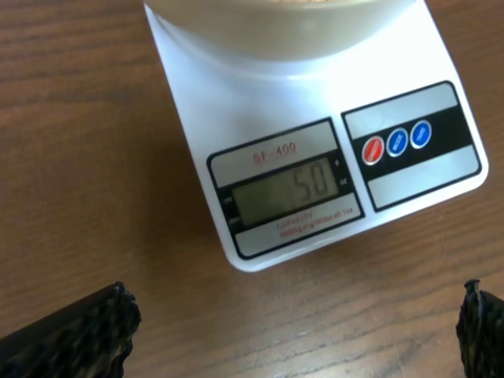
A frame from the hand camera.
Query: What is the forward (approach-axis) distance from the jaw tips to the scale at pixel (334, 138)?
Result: 0.098 m
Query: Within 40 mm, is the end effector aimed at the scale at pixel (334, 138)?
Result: yes
